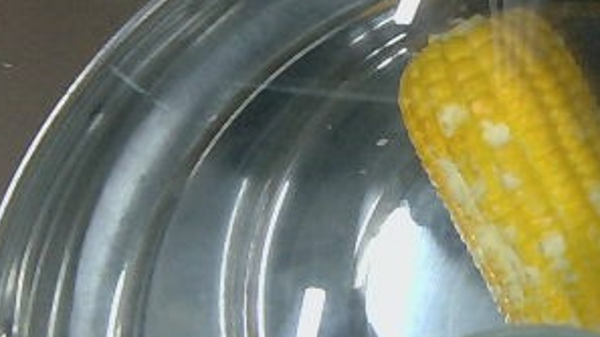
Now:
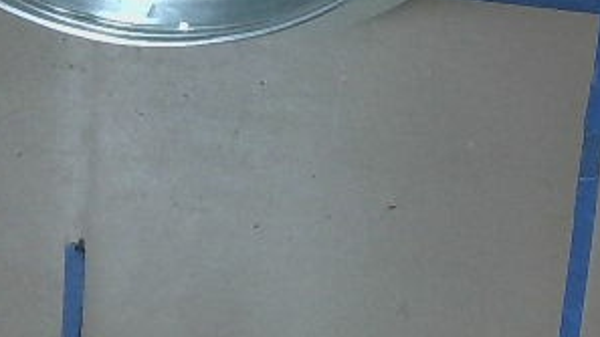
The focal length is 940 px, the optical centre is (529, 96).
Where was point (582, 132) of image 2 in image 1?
out of view
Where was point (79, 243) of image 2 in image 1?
out of view
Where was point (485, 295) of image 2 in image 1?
out of view
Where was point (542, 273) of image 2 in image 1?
out of view
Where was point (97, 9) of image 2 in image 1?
out of view
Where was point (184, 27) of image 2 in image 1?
out of view
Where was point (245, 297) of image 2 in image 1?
out of view
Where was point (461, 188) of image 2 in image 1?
out of view
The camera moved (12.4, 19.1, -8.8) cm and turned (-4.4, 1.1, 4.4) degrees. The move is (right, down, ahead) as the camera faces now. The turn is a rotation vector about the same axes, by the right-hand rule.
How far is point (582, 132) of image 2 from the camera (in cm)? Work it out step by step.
Same point in image 1: out of view, so can't triangulate
Depth ~ 44.6 cm
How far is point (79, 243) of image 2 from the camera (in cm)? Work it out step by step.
Same point in image 1: out of view, so can't triangulate
Depth ~ 45.9 cm
